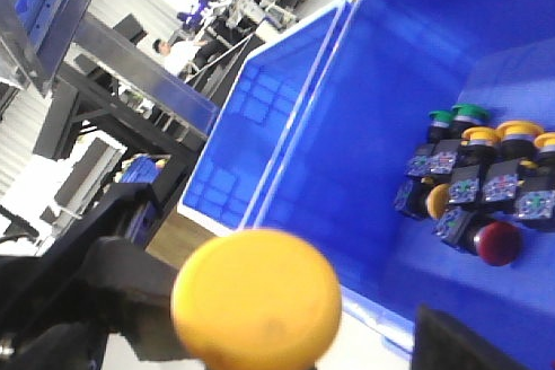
| tool tip to the yellow button at pixel [257, 294] | 1.4 cm |
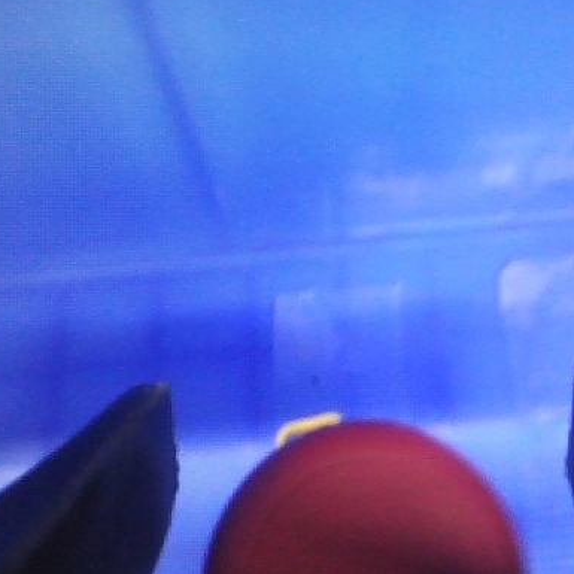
| tool tip to the glossy red domed button | 2.6 cm |
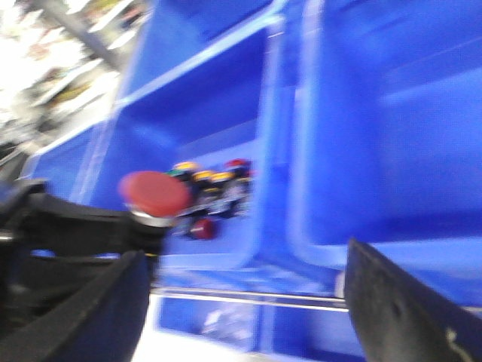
| tool tip to the glossy red domed button at pixel [156, 194] | 10.9 cm |
